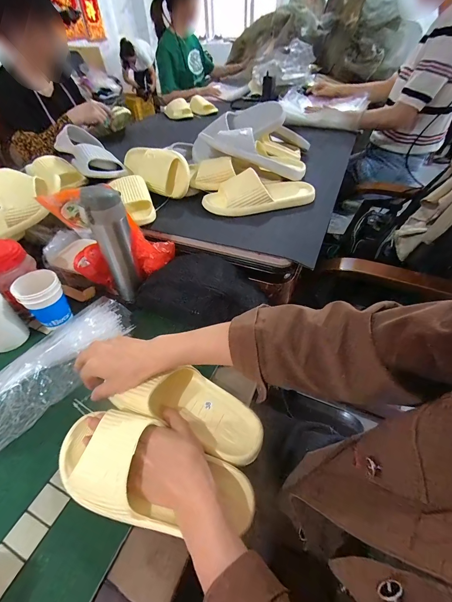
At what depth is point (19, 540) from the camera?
11.81 inches

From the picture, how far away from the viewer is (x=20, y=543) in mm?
298

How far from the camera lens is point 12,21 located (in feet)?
2.965

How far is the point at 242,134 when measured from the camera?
654 mm

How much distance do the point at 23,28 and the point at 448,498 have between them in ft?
5.092

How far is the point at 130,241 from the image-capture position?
0.505 metres

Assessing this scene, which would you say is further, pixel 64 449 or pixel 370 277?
pixel 370 277

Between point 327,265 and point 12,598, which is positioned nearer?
point 12,598

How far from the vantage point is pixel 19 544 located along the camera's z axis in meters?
0.297

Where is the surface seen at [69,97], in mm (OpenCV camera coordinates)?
(-675, -875, 1156)

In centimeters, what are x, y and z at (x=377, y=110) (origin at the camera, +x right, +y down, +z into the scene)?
(55.5, -70.0, 99.8)

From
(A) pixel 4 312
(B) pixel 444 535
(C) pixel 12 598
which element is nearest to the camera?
(B) pixel 444 535

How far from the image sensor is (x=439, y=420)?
218 millimetres

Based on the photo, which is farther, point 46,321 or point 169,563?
point 46,321

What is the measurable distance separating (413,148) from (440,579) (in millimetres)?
1412

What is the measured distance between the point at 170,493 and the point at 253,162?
0.675 m

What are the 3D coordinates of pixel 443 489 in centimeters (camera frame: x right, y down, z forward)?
(16.6, 14.4, 20.8)

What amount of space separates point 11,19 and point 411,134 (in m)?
1.521

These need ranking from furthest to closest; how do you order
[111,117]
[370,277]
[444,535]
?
[111,117] → [370,277] → [444,535]

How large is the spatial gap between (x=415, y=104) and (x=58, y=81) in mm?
1363

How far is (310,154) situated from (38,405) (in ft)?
3.332

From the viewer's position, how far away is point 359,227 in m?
1.030

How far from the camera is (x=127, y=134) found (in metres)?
1.169
